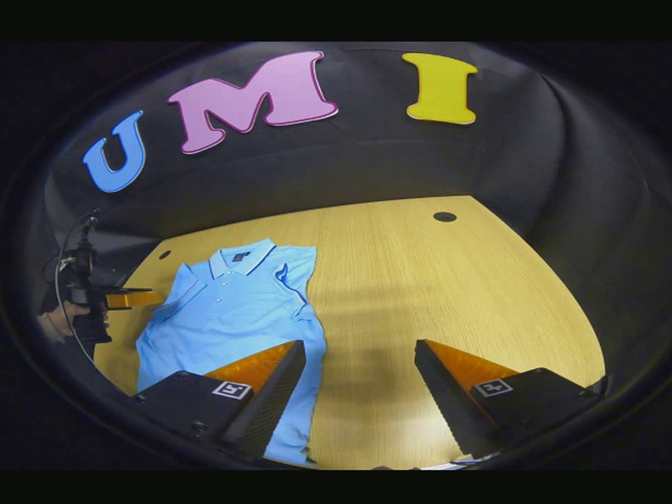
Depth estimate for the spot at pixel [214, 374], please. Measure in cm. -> 7.6 centimetres
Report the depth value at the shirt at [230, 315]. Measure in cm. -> 31.9 centimetres
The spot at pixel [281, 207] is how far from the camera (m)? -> 0.605 metres
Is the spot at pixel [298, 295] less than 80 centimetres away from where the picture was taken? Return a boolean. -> True
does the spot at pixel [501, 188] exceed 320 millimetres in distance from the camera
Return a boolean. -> True
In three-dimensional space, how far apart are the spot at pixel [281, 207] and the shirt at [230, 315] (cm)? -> 39.4 centimetres
